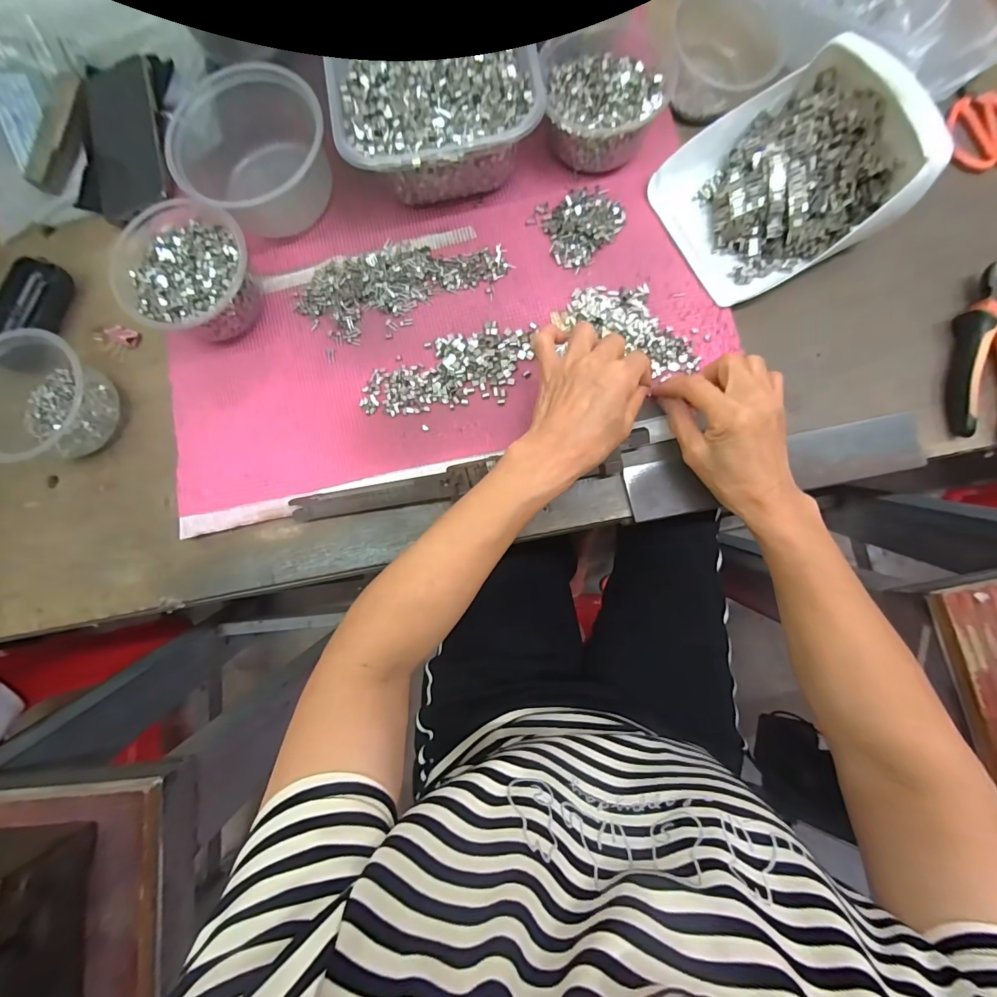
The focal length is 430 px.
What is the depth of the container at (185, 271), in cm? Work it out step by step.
Opposite edges: (111, 286), (260, 286)
True span ≈ 13.6 cm
Span in the image = 260 - 111 = 149 px
Depth = focal length × true span / span in the image = 430 × 13.6 / 149 = 39.2 cm
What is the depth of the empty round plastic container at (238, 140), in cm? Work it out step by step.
Opposite edges: (255, 61), (255, 237)
True span ≈ 16.3 cm
Span in the image = 237 - 61 = 176 px
Depth = focal length × true span / span in the image = 430 × 16.3 / 176 = 39.8 cm
